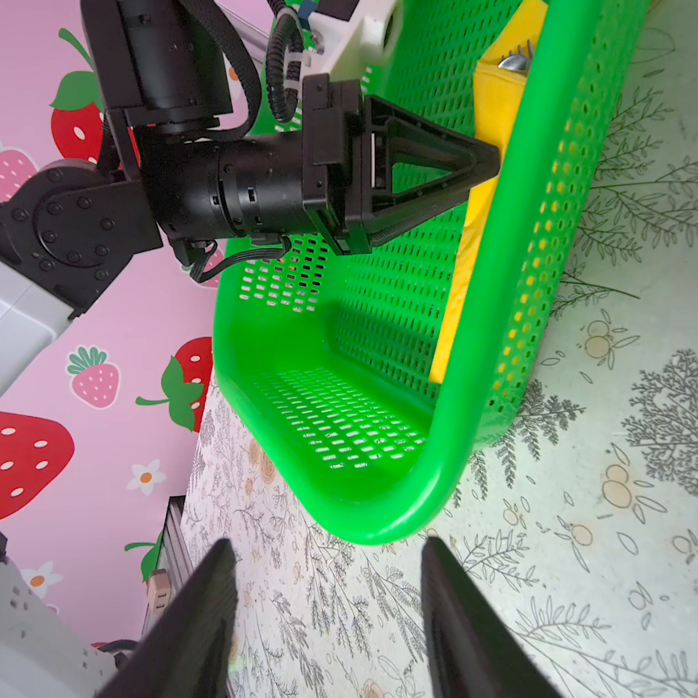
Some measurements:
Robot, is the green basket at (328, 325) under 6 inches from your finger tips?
no
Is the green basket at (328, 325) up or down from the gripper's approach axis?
down
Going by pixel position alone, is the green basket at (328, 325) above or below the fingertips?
above
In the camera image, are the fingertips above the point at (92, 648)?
yes
